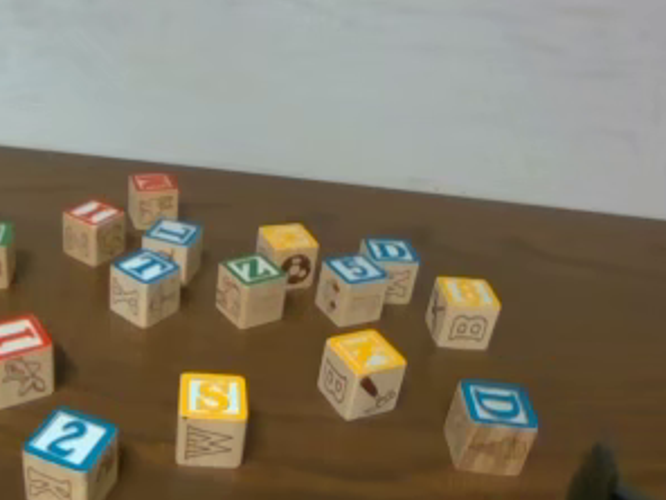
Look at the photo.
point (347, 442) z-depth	13.9 inches
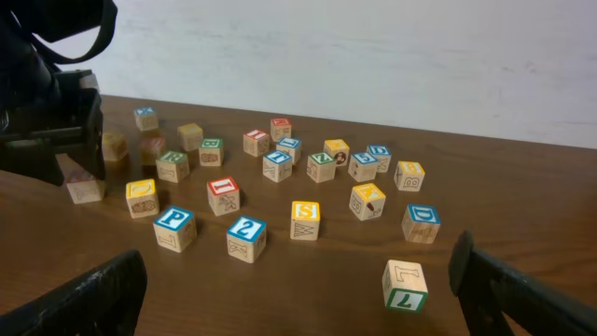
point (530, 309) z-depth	2.6 inches
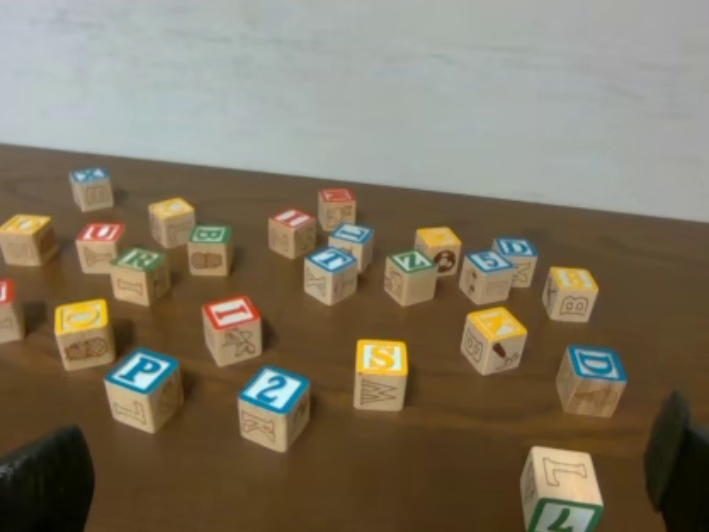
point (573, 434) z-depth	12.6 inches
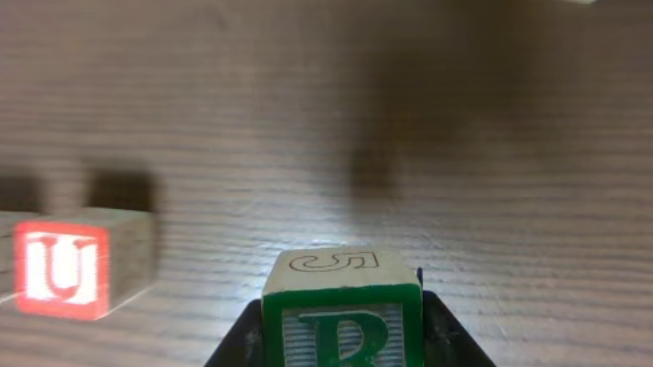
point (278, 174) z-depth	6.3 inches
